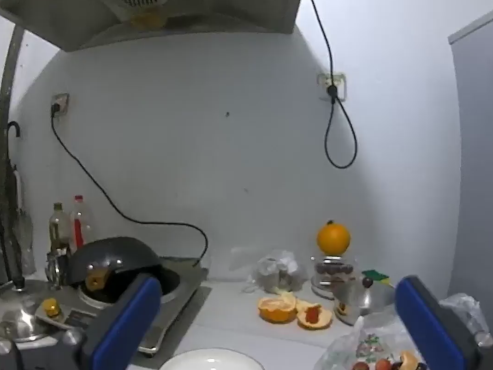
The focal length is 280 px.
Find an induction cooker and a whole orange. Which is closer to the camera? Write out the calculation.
Induction cooker: pixel (171, 314), depth ≈ 50.6 cm
Whole orange: pixel (334, 237), depth ≈ 75.1 cm
Depths: 50.6 < 75.1
Closer: induction cooker
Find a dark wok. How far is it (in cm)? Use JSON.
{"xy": [116, 264], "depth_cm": 59.5}
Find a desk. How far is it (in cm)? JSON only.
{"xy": [231, 316], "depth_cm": 66.7}
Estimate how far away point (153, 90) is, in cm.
83.0
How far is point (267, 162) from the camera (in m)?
0.88
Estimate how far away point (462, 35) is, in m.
0.59
